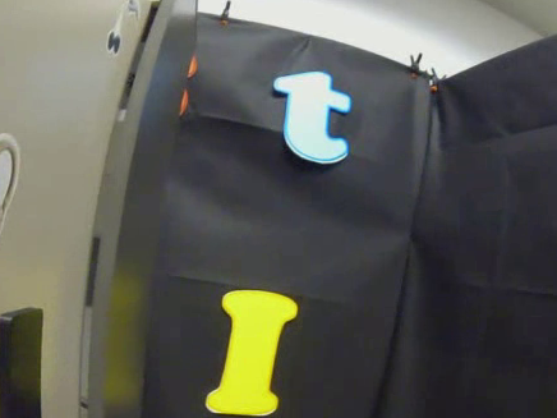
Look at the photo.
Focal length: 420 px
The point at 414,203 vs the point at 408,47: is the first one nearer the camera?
yes
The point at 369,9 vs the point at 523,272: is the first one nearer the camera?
no
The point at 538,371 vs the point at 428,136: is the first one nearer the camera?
yes
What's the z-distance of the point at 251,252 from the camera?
81.5cm
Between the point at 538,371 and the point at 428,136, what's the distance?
69.3cm
